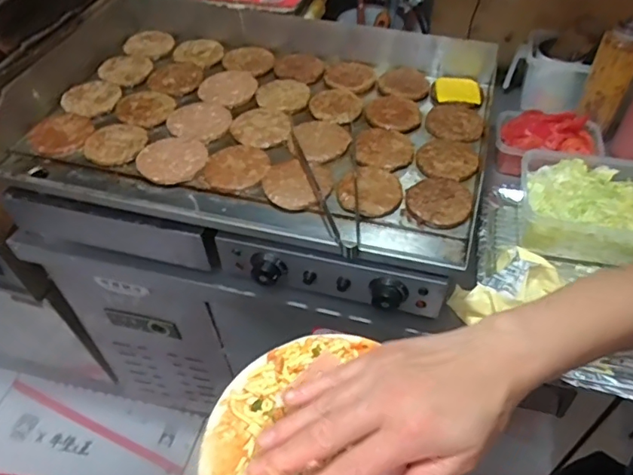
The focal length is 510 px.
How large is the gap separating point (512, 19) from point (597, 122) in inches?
14.90

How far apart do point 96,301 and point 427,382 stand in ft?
2.831

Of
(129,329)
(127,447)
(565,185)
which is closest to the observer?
(565,185)

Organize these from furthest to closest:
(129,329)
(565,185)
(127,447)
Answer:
1. (127,447)
2. (129,329)
3. (565,185)

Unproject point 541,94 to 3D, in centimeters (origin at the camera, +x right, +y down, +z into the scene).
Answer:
(50.4, -31.9, 112.3)

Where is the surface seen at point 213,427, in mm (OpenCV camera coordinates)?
(-67, 125, 335)

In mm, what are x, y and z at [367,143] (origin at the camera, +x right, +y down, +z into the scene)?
(80, -144, 792)

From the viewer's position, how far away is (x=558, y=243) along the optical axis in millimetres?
794

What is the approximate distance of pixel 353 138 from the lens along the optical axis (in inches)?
31.83

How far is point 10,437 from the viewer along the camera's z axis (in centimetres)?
134.7

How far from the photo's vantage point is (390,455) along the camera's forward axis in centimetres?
27.5

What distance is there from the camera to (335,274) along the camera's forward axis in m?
0.712

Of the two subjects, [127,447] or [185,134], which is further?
[127,447]

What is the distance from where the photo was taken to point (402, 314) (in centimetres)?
74.8

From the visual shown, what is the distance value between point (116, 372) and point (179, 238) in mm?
639

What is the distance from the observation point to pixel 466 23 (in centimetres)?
115.1

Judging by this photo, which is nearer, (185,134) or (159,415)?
(185,134)

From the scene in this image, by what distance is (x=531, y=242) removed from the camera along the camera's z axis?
2.714 feet

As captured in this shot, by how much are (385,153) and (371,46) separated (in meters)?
0.275

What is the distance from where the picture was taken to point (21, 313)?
112.7 centimetres

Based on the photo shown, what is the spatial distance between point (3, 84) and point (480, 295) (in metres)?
0.771

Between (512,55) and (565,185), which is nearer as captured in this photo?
(565,185)

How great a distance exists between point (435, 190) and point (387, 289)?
0.533 ft
